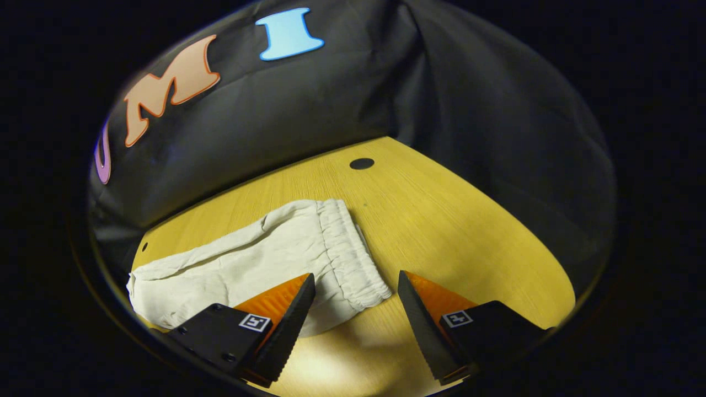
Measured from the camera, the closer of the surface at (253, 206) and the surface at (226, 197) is the surface at (253, 206).
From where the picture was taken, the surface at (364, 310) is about 5.5 in away.
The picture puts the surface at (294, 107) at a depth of 14.4 in.
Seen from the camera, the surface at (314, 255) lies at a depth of 7.3 in.
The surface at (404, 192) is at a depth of 11.2 in.
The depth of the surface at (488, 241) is 6.7 in.
